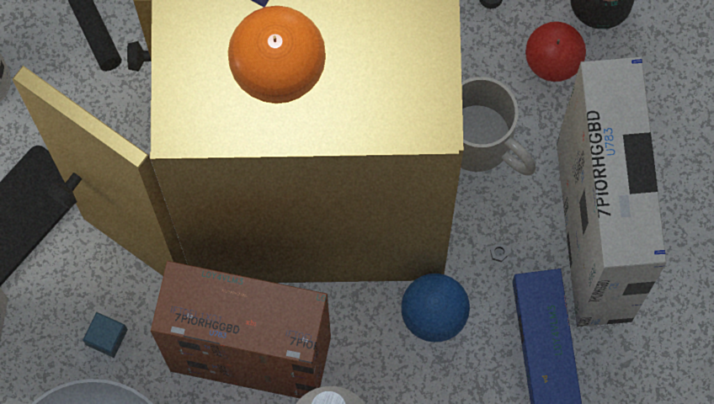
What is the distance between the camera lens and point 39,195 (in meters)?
2.325

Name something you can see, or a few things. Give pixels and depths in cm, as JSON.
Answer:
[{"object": "nut", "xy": [503, 248], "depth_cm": 231.2}, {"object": "ball", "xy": [435, 307], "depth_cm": 223.7}]

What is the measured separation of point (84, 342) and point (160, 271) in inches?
3.97

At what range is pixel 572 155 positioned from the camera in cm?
220.9

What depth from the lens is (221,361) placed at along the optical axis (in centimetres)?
216.2

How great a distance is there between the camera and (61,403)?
7.391ft

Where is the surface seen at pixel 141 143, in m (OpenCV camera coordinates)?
(-0.215, -0.058, 2.345)

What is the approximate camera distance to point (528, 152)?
226.2cm

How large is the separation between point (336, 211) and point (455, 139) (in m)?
0.212

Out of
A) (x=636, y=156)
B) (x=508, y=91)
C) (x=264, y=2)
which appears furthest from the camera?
(x=508, y=91)

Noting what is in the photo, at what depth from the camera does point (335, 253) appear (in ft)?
7.169

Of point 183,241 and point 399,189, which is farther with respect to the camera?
point 183,241

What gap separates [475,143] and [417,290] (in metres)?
0.180

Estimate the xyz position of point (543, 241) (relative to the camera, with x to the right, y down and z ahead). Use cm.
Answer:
(18.4, 4.0, 232.0)

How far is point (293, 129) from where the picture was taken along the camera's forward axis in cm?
184.4

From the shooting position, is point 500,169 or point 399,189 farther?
point 500,169

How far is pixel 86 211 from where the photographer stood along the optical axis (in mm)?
2262

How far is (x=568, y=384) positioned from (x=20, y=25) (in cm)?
66.0
